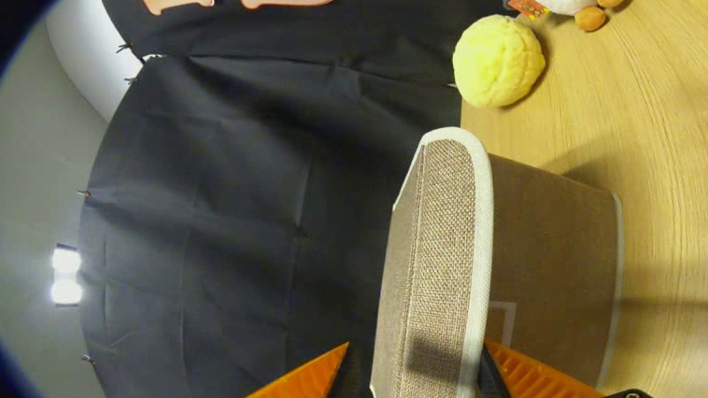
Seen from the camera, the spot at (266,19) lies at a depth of 80.7 centimeters.
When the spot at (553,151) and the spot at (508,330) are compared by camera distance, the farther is the spot at (553,151).
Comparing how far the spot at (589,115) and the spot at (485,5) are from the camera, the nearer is the spot at (589,115).
